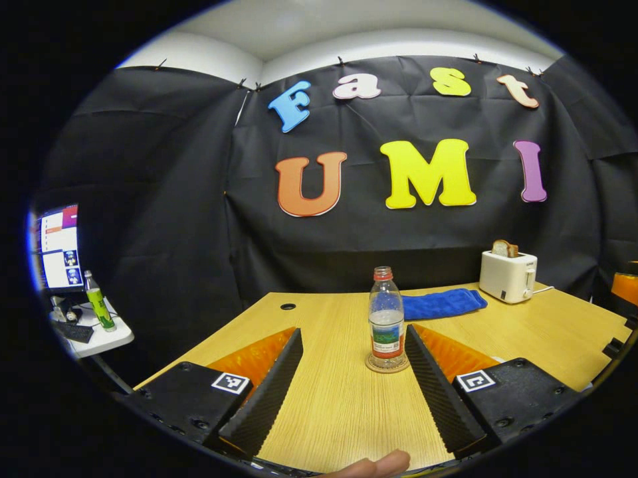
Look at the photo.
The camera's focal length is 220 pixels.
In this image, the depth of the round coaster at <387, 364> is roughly 11 inches.
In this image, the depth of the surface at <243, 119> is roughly 35 inches.
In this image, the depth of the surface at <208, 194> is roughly 30 inches.
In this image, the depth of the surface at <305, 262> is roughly 31 inches.
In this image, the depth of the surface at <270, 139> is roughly 34 inches.
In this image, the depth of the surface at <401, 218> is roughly 27 inches.
